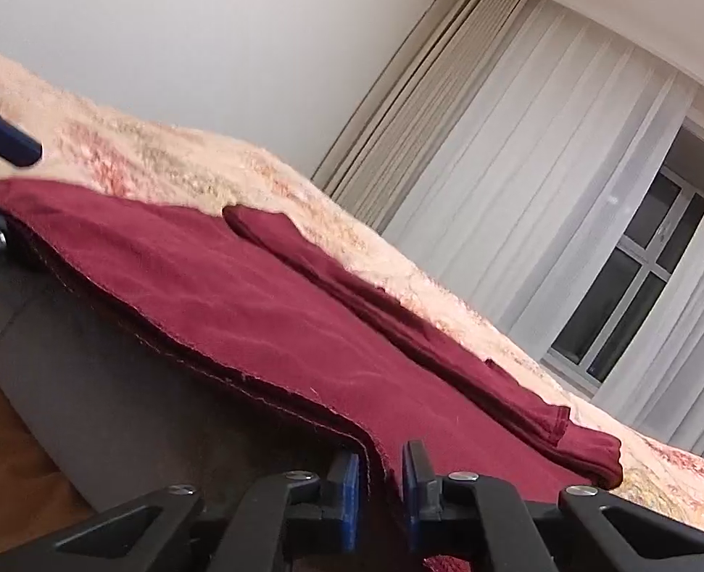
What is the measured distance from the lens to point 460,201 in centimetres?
296.6

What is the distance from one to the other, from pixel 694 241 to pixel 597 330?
102.0cm

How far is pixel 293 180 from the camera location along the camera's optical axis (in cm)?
103.1

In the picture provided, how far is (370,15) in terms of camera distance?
2.62 m

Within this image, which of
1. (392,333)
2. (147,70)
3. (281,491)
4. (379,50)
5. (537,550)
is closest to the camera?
(537,550)

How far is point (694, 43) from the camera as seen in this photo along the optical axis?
2.35m

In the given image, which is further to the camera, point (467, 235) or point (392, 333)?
point (467, 235)

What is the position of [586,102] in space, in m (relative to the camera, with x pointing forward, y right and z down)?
(2.782, 1.325, -1.073)

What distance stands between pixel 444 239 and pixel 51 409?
2.86m

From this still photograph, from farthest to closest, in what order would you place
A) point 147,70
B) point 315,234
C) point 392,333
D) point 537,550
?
point 147,70
point 315,234
point 392,333
point 537,550

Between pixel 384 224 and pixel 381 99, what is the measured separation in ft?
2.50

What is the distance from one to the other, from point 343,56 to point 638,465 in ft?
8.46

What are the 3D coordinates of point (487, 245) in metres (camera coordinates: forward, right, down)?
(2.900, 0.737, -0.226)

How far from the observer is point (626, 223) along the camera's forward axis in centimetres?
268.6

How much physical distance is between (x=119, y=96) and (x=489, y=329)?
4.951ft

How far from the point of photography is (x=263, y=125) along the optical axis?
249.2 cm

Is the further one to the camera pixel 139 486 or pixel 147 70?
pixel 147 70

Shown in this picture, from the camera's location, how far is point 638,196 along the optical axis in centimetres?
267.1

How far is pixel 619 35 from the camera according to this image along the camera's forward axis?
2.73 meters

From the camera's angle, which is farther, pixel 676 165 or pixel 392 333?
pixel 676 165

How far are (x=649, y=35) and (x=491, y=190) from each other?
135.8 centimetres

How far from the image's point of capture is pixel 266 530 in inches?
2.95

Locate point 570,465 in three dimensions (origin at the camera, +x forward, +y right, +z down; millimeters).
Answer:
(414, 184, 150)
